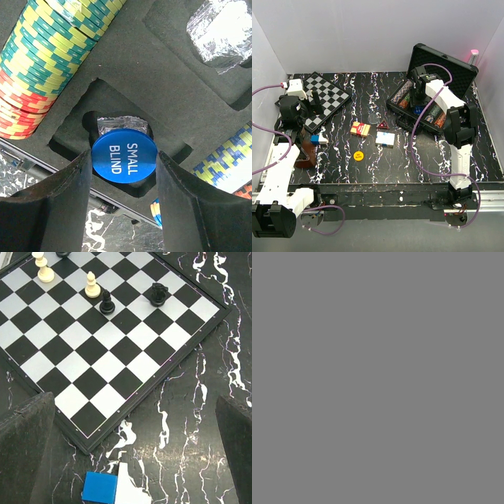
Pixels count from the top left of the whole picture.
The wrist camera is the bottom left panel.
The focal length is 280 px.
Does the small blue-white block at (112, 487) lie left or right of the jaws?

To line up with the small blue-white block at (112, 487), the gripper must shift left.

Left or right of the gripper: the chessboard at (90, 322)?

In the photo, the chessboard at (90, 322) is found to the left of the gripper.

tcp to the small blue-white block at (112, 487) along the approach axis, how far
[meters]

The along-axis distance from the fingertips to the small blue-white block at (112, 487) works out to 0.018 m.

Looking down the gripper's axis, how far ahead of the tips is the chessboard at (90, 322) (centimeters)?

The forward distance from the fingertips along the tool axis to the chessboard at (90, 322) is 24.2 cm.

